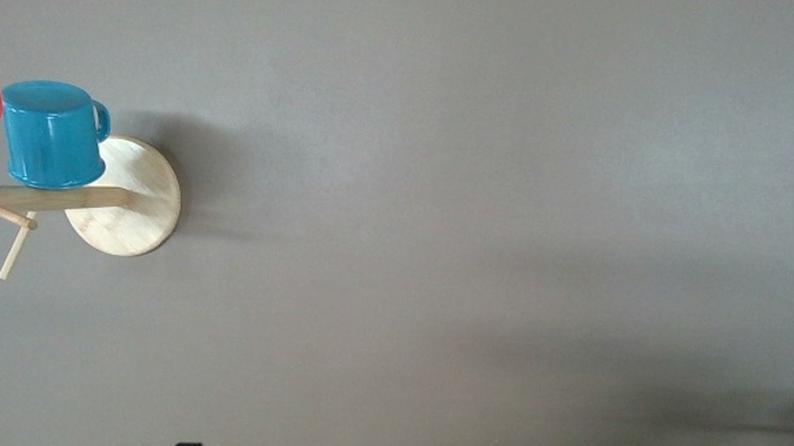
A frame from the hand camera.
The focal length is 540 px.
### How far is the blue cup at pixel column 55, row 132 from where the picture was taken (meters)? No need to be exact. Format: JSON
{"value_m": 0.43}

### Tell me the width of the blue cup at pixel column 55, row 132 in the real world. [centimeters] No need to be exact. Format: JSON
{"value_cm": 8}

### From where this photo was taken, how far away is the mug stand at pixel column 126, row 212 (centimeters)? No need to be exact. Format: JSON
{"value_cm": 58}

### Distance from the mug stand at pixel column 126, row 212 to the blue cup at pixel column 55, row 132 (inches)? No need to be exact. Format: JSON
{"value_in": 6}

